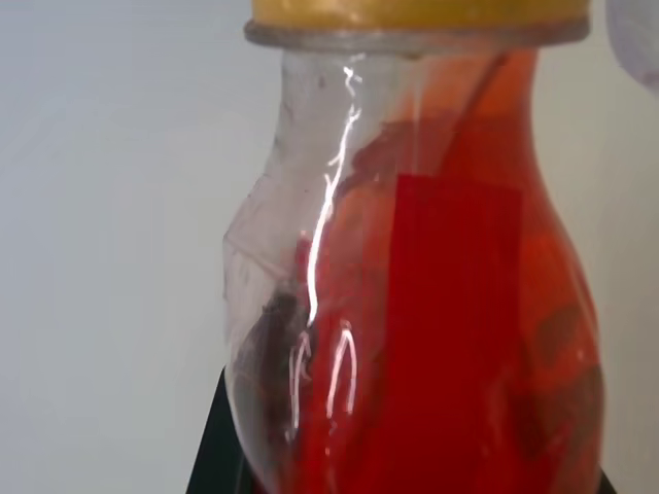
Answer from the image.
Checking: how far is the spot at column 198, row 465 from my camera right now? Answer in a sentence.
In this image, the depth of the spot at column 198, row 465 is roughly 6.3 cm.
